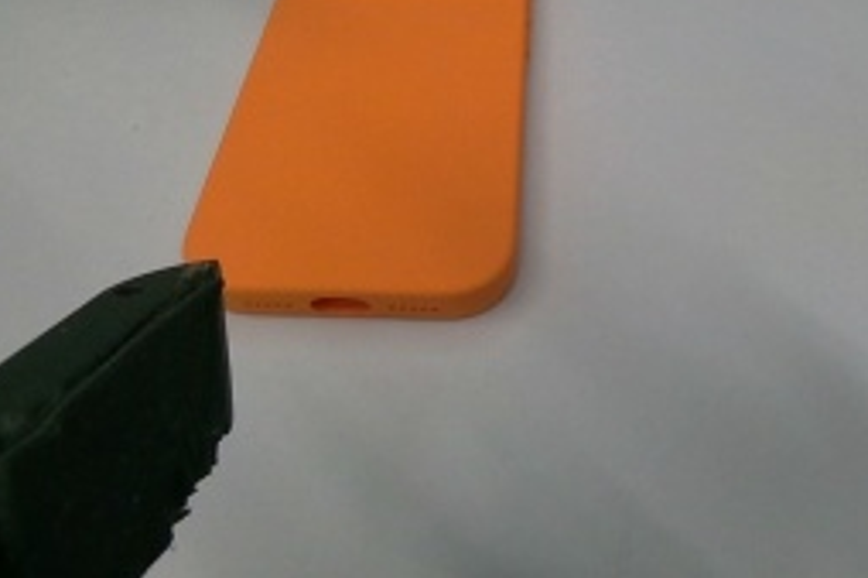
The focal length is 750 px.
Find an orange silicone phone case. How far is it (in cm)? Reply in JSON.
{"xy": [357, 213], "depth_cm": 16.8}
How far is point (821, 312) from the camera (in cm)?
16.3
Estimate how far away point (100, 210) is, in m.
0.186
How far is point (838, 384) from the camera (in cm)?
15.2
